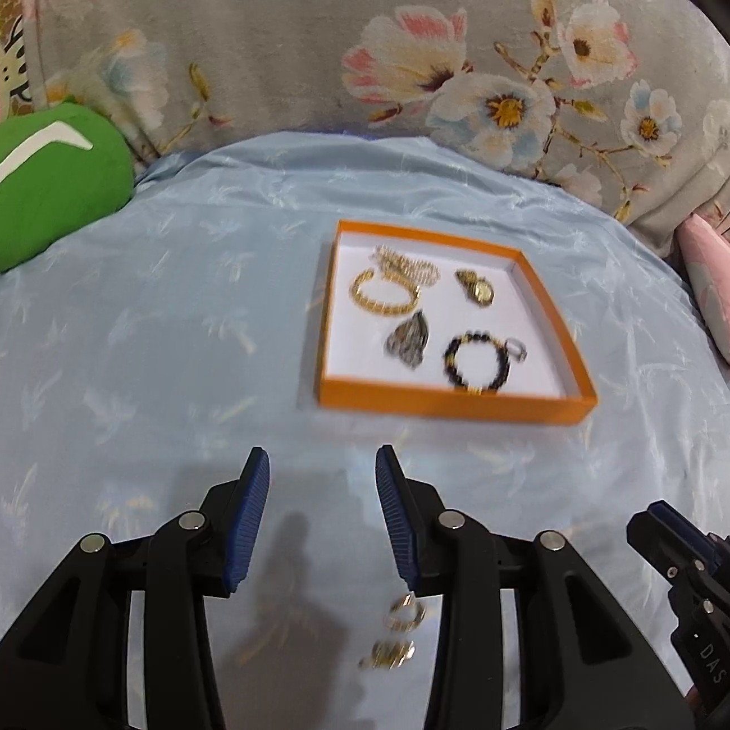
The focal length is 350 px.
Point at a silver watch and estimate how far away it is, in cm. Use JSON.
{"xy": [408, 340], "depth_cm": 24.9}
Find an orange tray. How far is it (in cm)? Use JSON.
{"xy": [456, 402], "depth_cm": 20.0}
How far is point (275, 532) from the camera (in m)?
0.16
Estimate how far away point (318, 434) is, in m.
0.20
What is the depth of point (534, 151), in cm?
42.9
